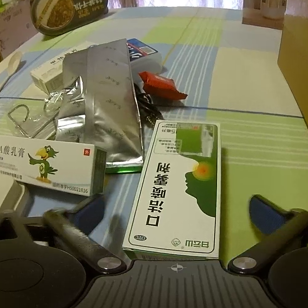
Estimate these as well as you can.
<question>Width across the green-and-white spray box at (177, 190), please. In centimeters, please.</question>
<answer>5.5 centimeters</answer>
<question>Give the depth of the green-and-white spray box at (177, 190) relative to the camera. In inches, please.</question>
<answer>5.9 inches</answer>
